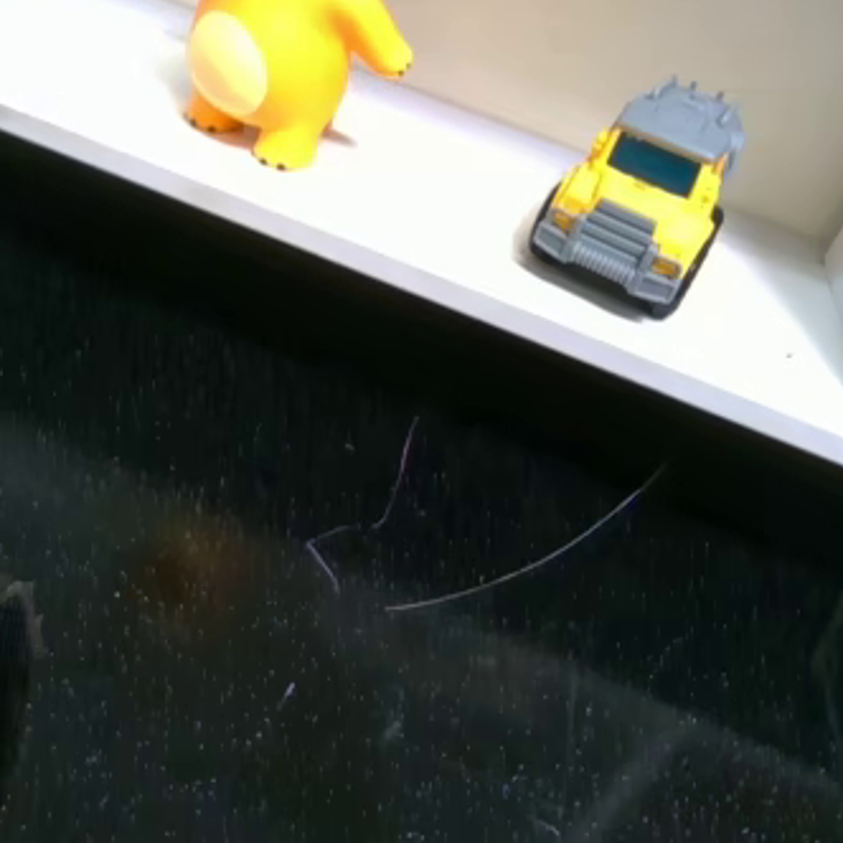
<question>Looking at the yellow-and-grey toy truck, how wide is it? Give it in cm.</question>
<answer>5.4</answer>
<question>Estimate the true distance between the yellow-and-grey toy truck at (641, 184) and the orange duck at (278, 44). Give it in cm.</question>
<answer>14.3</answer>
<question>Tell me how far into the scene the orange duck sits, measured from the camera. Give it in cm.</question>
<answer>30.5</answer>
